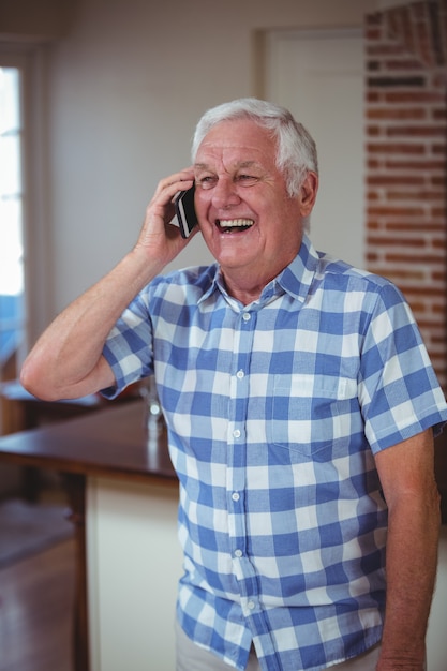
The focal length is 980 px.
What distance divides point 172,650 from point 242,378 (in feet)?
4.33

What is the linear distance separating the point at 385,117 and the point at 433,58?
33 cm

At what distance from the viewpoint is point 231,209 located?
5.42ft

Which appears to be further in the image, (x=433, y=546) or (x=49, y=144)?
(x=49, y=144)

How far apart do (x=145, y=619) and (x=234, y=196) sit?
1.53 meters

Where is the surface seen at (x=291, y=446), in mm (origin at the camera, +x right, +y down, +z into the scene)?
(110, 180, 1591)

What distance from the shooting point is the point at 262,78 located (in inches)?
190

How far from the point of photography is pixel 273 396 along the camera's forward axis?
162cm

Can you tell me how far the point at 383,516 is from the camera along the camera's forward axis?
1.66 metres

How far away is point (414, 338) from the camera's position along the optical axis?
5.06 ft

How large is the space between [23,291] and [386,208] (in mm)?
2169

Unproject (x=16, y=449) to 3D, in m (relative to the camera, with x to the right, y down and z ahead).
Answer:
(-0.56, 0.31, 2.66)

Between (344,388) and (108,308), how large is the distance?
0.46 m

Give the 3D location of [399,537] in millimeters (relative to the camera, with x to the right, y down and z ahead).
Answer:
(274, 315, 1527)

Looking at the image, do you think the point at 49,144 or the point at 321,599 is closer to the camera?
the point at 321,599

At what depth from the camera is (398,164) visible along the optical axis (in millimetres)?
4348

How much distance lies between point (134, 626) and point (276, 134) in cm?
165

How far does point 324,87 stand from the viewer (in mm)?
4707

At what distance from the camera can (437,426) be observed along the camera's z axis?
1.56 metres

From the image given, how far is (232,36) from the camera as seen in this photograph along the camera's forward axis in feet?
15.9

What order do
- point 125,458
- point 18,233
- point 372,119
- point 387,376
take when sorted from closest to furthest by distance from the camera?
point 387,376
point 125,458
point 372,119
point 18,233

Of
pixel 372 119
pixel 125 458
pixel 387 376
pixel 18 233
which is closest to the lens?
pixel 387 376

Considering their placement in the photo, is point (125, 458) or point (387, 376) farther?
point (125, 458)
